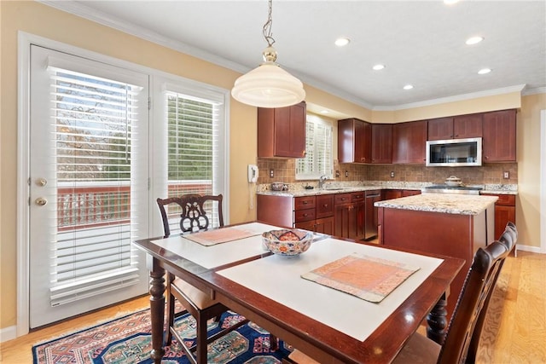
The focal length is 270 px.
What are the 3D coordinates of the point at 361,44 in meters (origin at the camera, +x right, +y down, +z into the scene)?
(0.90, -1.40, 2.72)

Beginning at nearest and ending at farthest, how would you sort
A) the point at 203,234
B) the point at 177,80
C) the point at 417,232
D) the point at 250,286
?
the point at 250,286, the point at 203,234, the point at 417,232, the point at 177,80

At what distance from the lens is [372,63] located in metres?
3.21

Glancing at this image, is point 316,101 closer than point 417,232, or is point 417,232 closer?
point 417,232

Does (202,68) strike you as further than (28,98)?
Yes

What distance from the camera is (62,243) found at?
6.72 feet

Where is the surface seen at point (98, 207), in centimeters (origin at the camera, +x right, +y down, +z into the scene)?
(-144, 21, 221)

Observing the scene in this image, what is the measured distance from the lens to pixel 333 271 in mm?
1042

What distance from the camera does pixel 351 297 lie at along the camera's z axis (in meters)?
0.83

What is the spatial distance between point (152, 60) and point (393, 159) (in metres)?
4.45

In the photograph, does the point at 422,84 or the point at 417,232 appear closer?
the point at 417,232

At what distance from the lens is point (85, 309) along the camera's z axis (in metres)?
2.17

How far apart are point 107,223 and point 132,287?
2.11 ft

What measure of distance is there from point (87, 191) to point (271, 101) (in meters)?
1.65

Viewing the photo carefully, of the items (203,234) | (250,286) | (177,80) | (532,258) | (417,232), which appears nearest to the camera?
(250,286)

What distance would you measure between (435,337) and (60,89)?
2.83 meters

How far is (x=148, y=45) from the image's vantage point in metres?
2.49

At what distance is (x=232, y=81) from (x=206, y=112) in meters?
0.54

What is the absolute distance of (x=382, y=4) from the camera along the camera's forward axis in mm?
2068

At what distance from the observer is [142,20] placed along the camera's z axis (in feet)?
7.47

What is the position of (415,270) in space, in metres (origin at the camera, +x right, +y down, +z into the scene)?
(0.56, 0.35, 1.05)

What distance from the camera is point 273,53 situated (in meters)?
1.54

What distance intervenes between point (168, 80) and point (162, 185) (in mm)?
1026
